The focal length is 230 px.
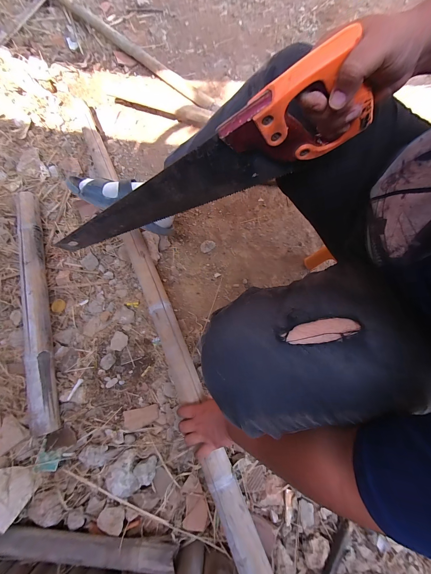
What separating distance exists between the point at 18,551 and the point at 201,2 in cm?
217.9

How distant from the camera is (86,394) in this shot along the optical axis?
2.113 ft

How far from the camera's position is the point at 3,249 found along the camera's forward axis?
0.77m

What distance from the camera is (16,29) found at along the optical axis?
1.05 metres

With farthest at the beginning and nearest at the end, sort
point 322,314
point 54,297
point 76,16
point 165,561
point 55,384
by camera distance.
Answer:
point 76,16 > point 54,297 > point 55,384 > point 165,561 > point 322,314

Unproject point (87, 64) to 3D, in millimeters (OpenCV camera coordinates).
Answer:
(-575, -1000, 1043)

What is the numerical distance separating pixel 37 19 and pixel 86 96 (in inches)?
22.84

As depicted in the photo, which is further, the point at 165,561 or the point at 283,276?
the point at 283,276

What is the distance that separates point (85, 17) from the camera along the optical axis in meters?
1.08

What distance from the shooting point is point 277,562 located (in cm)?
49.6

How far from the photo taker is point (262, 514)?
538 mm

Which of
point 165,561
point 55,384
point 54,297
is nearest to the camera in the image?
point 165,561

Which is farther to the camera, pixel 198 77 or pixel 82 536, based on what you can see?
pixel 198 77

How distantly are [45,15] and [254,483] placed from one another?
2130 millimetres

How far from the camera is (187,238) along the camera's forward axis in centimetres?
78.4

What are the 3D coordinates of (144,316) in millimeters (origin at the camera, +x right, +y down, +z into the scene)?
(-216, 91, 703)

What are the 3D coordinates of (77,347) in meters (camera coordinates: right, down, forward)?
(-0.408, 0.178, 0.687)

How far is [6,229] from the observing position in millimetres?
791

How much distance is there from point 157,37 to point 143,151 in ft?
2.27

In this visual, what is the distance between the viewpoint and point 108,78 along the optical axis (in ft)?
3.22

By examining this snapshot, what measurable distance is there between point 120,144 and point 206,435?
100.9 cm

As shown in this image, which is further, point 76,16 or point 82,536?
point 76,16

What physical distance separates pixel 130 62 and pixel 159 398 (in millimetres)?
1347
